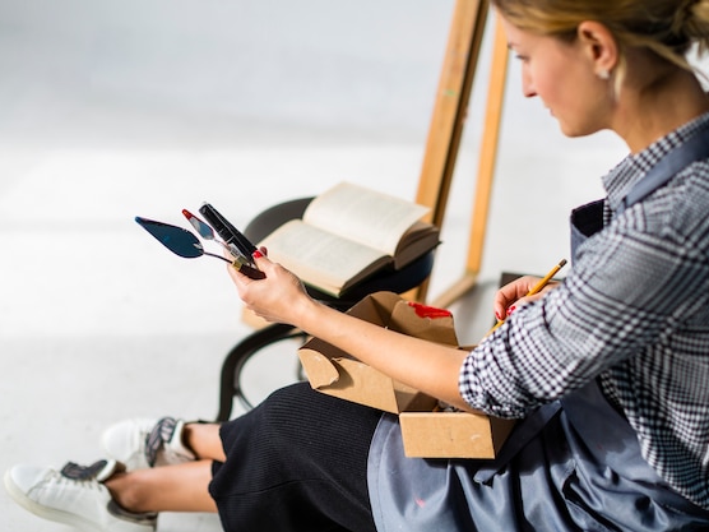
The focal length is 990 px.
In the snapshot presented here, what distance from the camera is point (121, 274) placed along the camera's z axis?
2905mm

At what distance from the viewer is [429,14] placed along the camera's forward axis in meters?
4.69

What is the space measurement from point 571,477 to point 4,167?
2.59m

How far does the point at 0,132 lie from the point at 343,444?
2.54 m

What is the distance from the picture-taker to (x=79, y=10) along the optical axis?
14.7 ft

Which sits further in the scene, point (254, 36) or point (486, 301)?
point (254, 36)

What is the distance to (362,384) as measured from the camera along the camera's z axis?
142cm

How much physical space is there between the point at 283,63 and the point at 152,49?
0.57m

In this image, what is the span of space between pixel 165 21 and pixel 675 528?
3755mm

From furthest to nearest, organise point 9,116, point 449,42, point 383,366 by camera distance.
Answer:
point 9,116 > point 449,42 > point 383,366

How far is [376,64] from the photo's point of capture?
4.44 metres

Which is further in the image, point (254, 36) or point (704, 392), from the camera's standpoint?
point (254, 36)

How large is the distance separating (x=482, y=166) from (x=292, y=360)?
0.75 m

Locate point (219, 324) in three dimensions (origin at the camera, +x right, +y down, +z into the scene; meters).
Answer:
(-0.37, 0.16, 2.76)

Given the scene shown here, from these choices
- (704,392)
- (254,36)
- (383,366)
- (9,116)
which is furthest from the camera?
(254,36)

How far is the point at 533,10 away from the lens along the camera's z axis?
1131 millimetres

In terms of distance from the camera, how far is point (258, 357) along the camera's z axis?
8.69 ft

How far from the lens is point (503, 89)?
2595mm

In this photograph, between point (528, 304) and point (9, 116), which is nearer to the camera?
point (528, 304)

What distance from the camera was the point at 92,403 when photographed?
2.42 metres

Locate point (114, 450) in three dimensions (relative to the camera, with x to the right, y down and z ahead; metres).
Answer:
(-0.50, 0.39, 2.09)

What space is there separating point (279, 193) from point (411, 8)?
1695 mm

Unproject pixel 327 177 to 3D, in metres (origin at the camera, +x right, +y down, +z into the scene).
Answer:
(-0.10, -0.31, 3.55)
